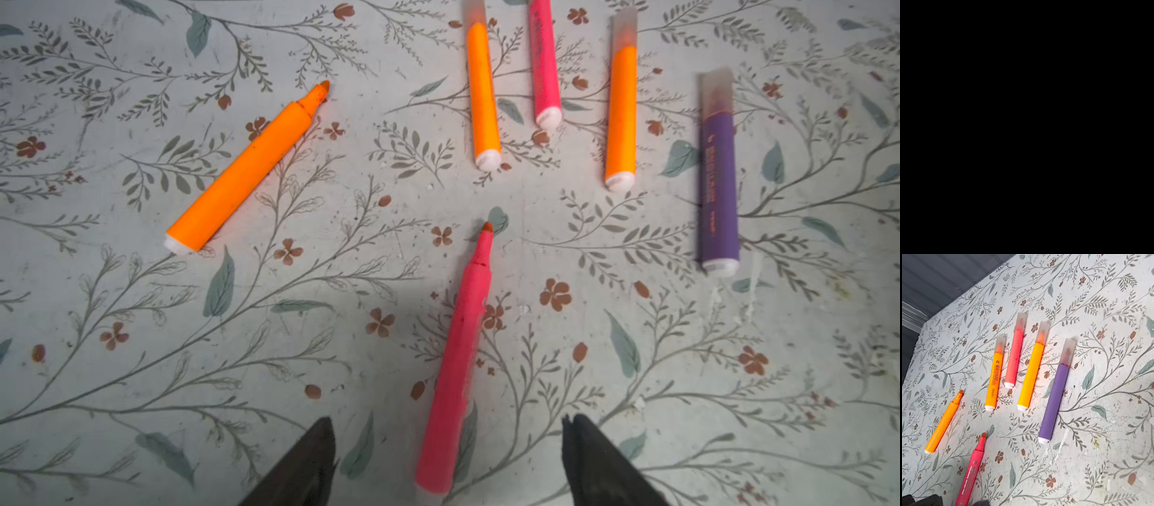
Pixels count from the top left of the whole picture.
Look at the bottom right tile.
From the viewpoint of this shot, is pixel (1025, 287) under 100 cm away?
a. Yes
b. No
a.
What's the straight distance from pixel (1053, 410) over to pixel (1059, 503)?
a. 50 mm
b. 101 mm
b.
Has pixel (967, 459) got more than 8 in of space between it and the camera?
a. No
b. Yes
b.
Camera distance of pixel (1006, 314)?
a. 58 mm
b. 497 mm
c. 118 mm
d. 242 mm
b.
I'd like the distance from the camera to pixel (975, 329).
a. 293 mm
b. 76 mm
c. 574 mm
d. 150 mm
c.
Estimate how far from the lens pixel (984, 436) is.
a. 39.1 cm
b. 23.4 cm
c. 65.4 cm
a.
